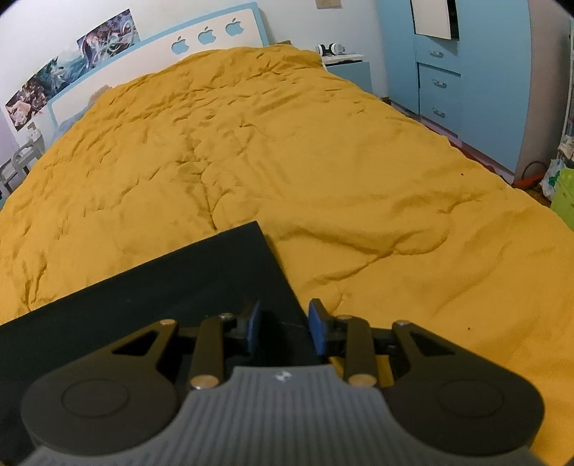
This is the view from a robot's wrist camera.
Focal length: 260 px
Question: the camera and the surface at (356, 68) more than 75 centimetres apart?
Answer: yes

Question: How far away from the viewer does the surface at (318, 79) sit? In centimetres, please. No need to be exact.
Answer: approx. 67 centimetres

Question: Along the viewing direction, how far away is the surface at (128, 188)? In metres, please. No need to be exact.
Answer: approx. 0.41 metres

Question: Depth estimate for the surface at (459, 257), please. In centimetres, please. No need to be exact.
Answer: approx. 16 centimetres

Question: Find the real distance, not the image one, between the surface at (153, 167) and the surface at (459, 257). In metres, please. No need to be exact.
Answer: approx. 0.47 metres

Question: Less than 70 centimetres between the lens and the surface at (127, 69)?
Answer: no

